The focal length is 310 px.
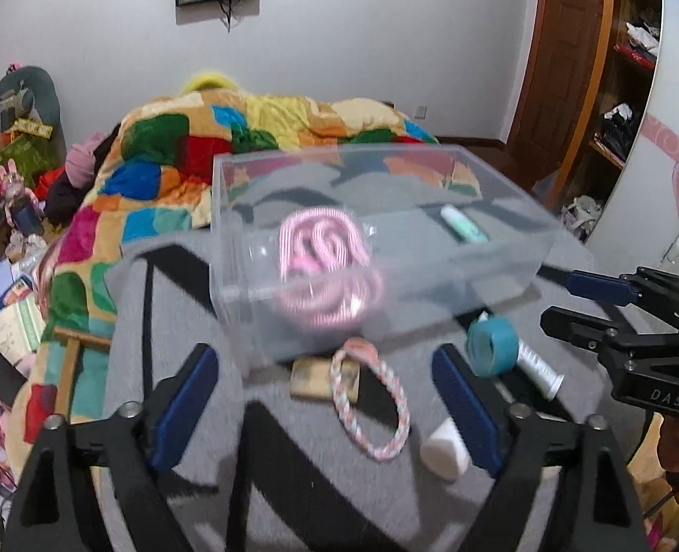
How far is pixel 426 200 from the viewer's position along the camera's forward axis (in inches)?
13.01

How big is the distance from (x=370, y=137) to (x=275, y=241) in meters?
0.560

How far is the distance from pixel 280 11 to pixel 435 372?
167.8 cm

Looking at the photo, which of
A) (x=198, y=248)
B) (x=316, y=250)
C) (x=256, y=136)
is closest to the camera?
(x=316, y=250)

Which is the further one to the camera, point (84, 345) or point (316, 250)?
point (84, 345)

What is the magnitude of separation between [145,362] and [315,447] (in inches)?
4.87

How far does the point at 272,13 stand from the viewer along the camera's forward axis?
106.0 centimetres

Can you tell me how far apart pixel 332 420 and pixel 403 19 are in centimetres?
192.4

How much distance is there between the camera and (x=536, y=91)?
61.55 inches

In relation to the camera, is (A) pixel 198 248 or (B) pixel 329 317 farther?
(A) pixel 198 248

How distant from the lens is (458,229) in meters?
0.290

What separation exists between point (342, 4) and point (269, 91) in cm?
64.8

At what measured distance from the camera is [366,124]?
0.739 meters

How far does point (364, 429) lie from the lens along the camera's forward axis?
0.516ft

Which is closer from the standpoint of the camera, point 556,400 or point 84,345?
point 556,400

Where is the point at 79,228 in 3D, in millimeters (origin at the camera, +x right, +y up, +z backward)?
(-455, 80, -384)

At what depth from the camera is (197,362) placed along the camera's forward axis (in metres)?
0.090

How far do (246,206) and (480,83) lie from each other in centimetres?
224.2

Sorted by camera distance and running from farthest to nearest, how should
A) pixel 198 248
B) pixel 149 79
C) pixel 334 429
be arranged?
pixel 149 79
pixel 198 248
pixel 334 429

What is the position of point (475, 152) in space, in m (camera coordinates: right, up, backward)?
(1.045, 0.925, -2.011)

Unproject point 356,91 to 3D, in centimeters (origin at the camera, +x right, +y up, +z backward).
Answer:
(11.0, 107.6, -154.8)

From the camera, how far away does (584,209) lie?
1156 mm

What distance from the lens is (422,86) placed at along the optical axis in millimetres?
1631
